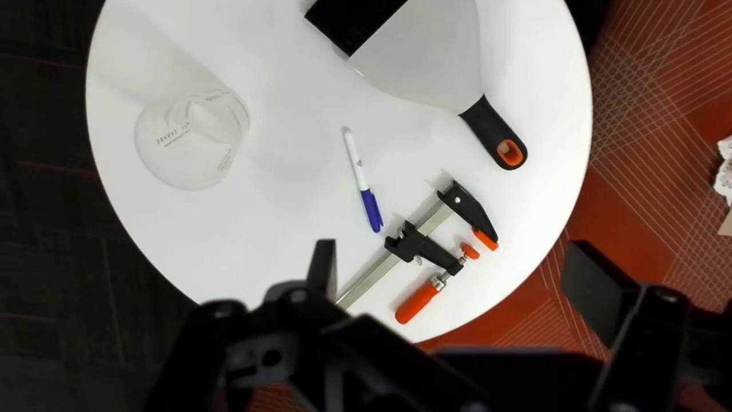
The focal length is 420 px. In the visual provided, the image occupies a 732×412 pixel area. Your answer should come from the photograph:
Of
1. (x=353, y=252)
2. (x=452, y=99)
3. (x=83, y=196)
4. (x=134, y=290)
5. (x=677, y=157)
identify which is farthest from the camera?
(x=134, y=290)

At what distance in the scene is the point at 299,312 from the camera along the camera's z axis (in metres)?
0.109

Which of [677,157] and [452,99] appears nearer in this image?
[452,99]

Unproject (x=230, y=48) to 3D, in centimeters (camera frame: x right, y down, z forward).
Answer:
(-15.2, -17.4, 46.0)

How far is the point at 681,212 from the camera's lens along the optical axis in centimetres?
84.3

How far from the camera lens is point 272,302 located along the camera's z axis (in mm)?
115

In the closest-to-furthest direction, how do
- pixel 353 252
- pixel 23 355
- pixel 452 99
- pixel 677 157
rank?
pixel 452 99, pixel 353 252, pixel 677 157, pixel 23 355

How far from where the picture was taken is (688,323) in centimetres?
10.2

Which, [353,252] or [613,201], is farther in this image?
[613,201]

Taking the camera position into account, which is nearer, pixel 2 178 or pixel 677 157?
pixel 677 157

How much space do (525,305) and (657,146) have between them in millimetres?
423

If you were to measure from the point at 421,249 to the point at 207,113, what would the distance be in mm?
302

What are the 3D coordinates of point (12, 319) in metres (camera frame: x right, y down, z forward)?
(-1.367, 0.430, 1.611)

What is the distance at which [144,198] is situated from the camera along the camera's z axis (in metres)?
0.543

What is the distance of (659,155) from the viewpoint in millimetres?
798

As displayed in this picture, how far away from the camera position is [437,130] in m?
0.495

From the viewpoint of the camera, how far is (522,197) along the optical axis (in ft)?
1.745

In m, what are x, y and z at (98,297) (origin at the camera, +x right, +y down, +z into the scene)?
(-1.000, 0.333, 1.551)

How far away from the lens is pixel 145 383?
5.690 feet

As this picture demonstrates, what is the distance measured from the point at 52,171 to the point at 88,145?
17.5cm

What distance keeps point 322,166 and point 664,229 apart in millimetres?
754

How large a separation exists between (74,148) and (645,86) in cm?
152.4

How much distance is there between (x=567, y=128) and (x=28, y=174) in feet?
5.233
